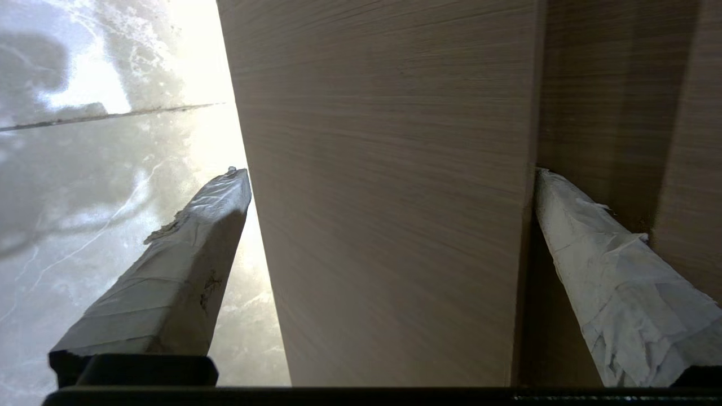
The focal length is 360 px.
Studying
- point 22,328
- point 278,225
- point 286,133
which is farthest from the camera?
point 22,328

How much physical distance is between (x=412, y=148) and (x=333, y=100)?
54 millimetres

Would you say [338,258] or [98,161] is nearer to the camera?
[338,258]

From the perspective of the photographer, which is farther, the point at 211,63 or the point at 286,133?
the point at 211,63

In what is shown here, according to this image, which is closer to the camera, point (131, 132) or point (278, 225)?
point (278, 225)

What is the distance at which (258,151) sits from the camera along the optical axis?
0.276 meters

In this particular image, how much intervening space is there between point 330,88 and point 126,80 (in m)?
0.358

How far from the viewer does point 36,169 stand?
14.99 inches

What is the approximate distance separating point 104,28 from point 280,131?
0.309 metres

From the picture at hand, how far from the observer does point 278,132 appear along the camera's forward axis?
233 mm

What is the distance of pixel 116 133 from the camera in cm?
41.4

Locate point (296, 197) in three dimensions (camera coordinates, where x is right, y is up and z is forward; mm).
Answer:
(-43, 5, 235)

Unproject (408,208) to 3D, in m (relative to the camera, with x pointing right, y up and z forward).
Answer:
(0.018, -0.001, 0.149)

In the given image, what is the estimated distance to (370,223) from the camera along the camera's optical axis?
173 millimetres

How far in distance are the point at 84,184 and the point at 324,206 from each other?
0.354 metres

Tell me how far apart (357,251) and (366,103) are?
77 mm

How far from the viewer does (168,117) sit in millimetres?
440

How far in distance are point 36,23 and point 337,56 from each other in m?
0.385

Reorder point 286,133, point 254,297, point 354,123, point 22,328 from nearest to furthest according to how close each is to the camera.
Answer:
point 354,123 < point 286,133 < point 22,328 < point 254,297

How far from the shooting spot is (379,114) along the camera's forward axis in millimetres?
146

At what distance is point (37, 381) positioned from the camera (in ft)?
1.391

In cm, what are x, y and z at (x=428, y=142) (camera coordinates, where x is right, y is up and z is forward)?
(2.3, 2.2, 13.1)

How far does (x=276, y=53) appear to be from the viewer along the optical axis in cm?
21.0
